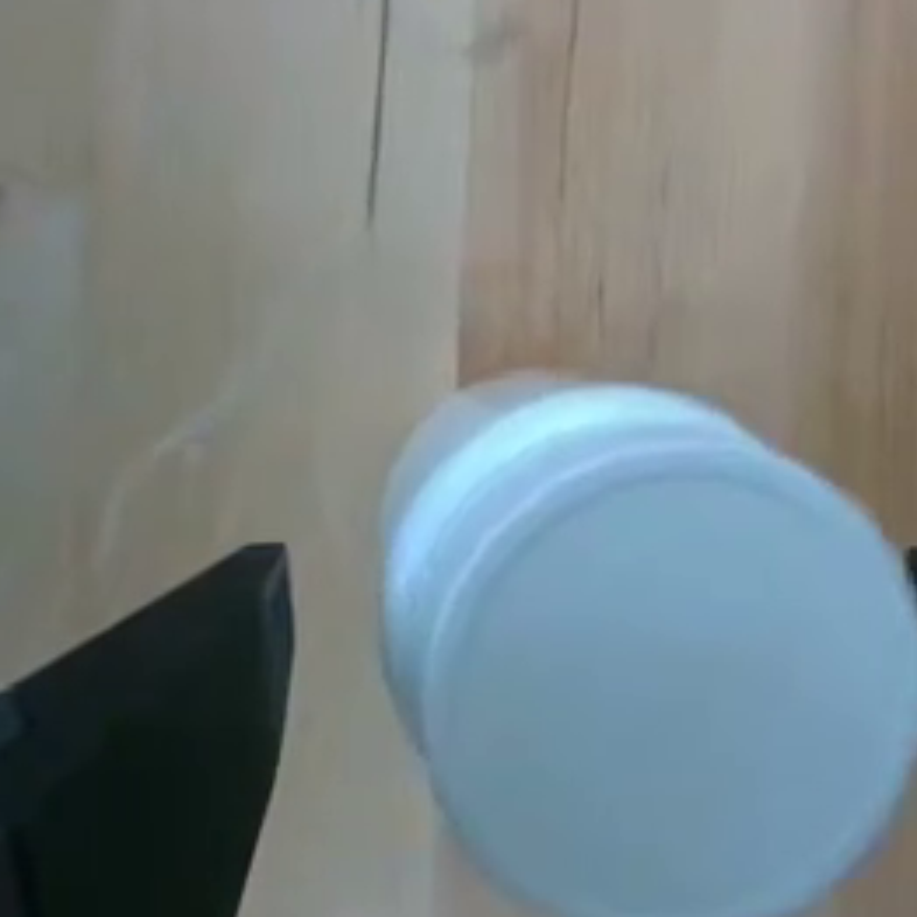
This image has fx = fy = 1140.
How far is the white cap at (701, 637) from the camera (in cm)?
7.9
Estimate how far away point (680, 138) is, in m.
0.15
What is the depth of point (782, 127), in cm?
14.8
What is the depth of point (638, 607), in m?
0.08
